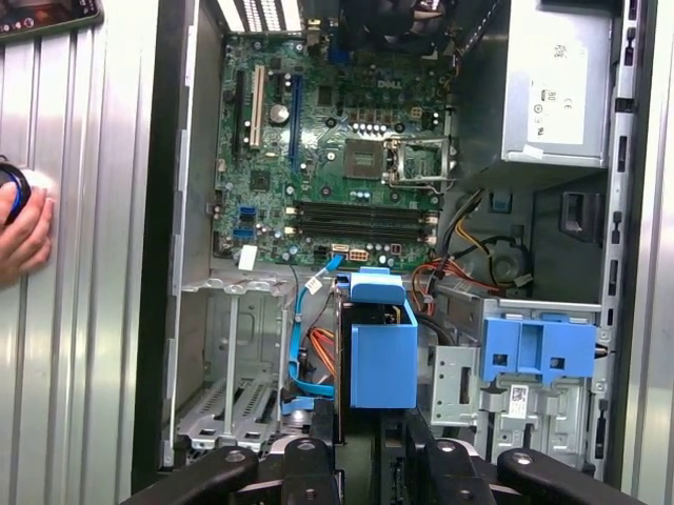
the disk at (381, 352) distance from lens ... 0.128 m
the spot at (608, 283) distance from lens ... 0.303 m
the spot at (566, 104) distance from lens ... 0.311 m
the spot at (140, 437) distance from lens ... 0.294 m
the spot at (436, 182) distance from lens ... 0.446 m
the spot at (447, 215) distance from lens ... 0.457 m
